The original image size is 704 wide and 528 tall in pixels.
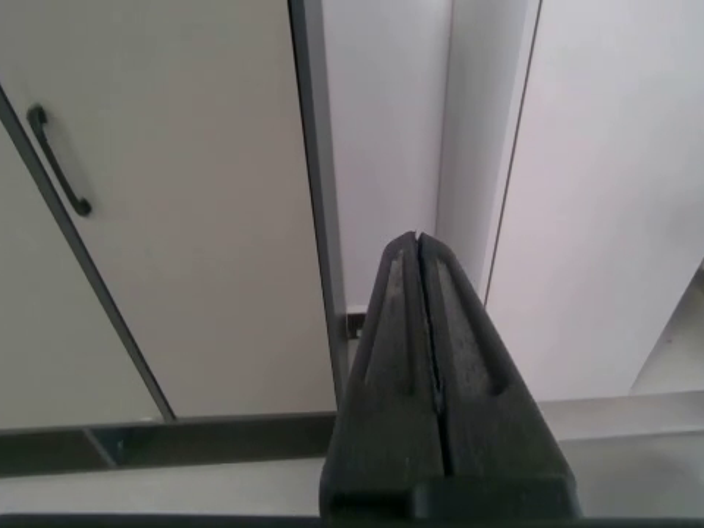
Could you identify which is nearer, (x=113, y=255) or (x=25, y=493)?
(x=113, y=255)

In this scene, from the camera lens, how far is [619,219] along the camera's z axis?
1.602ft

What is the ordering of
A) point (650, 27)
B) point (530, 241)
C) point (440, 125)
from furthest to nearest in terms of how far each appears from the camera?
point (440, 125), point (530, 241), point (650, 27)

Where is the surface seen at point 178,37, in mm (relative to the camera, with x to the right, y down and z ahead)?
(-136, -179, 386)

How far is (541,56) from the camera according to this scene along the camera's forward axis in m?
0.39

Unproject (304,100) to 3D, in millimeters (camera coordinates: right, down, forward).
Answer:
(-41, -142, 421)

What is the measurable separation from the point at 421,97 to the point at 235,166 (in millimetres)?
352

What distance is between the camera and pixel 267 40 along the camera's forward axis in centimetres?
38.8

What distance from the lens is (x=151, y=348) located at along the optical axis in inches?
23.76

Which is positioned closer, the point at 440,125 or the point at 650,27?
the point at 650,27

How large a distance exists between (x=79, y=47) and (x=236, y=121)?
0.420 ft

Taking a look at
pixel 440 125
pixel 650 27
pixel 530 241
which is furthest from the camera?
pixel 440 125

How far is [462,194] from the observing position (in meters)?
0.60

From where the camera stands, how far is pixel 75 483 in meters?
0.78

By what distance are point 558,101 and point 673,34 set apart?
10.0 centimetres

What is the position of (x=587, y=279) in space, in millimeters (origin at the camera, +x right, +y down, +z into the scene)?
(276, 18, 543)

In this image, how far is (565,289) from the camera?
0.55 m

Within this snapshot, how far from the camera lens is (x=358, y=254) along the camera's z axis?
0.87 metres

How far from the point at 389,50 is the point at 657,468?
0.78 m

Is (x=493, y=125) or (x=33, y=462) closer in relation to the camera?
(x=493, y=125)

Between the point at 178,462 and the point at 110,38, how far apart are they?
643 mm

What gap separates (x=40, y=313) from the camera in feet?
1.83

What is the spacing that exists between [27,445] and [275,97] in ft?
2.49
